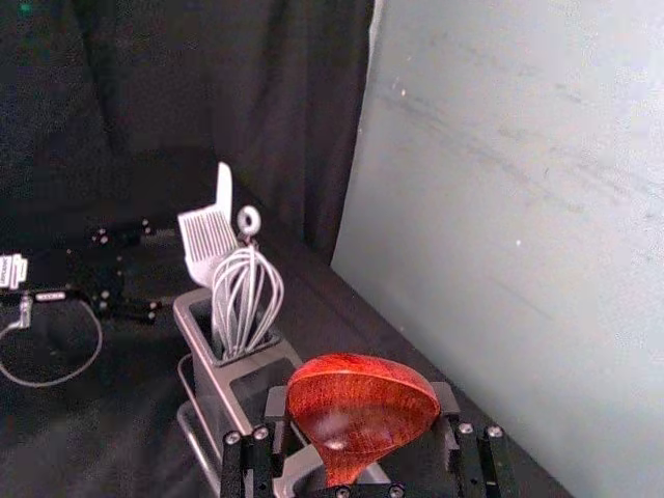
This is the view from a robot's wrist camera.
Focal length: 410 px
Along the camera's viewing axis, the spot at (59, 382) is 15.9 inches out.
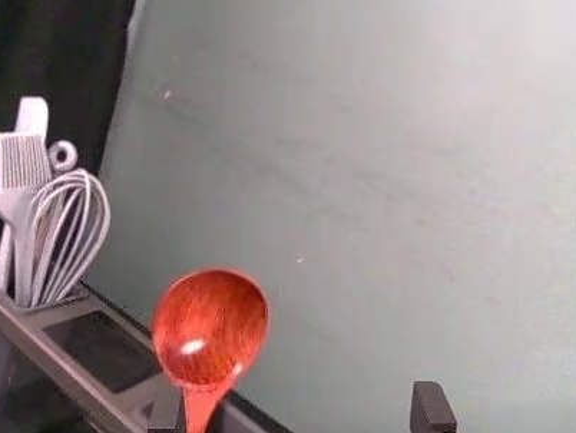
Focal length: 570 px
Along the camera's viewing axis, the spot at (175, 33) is 35.5 inches out.
